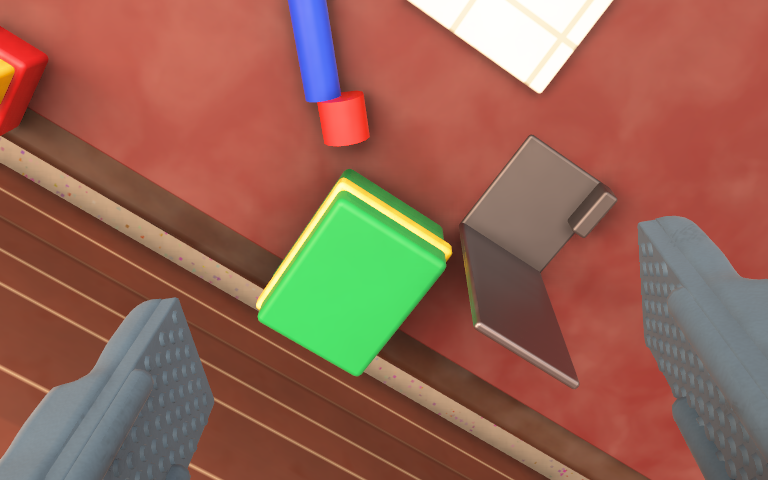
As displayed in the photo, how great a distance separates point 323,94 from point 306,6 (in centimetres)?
4.5

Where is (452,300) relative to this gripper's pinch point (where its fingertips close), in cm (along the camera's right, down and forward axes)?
(3.7, 2.2, 29.8)

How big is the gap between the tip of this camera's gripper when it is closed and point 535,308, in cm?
24.1

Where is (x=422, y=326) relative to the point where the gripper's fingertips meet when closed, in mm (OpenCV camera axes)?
(19, 39, 307)

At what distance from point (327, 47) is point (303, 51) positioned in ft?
0.04

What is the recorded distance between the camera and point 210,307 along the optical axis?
1264 mm

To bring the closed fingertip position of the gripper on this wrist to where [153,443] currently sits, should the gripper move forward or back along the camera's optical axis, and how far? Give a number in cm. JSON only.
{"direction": "back", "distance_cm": 2.2}

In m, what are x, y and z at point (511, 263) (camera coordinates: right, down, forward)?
(0.074, 0.014, 0.418)

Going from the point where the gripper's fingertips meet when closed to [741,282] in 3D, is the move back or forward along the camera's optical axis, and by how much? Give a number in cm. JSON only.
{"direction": "back", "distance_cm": 4.0}

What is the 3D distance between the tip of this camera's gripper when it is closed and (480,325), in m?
0.18

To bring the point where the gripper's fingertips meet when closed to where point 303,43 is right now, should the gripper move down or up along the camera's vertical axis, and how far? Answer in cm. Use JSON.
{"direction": "up", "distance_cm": 11.9}

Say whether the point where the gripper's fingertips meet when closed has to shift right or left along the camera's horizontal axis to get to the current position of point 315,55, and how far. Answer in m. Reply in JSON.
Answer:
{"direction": "left", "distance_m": 0.042}

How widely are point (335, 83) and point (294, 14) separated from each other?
4.1 cm

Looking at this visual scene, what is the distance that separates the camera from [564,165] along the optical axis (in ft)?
1.34

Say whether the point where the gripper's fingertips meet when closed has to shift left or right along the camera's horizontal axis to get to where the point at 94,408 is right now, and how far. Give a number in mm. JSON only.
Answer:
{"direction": "left", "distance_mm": 53}

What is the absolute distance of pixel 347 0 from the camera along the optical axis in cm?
37.9

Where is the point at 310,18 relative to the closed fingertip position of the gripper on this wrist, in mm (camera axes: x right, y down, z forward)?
(-43, -130, 215)

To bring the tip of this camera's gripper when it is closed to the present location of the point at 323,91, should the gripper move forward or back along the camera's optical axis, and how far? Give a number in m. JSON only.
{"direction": "forward", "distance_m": 0.230}

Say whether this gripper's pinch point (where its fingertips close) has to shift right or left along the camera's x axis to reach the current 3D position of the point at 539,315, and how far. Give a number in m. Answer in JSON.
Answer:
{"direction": "right", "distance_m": 0.076}

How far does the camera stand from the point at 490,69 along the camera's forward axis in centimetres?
39.1
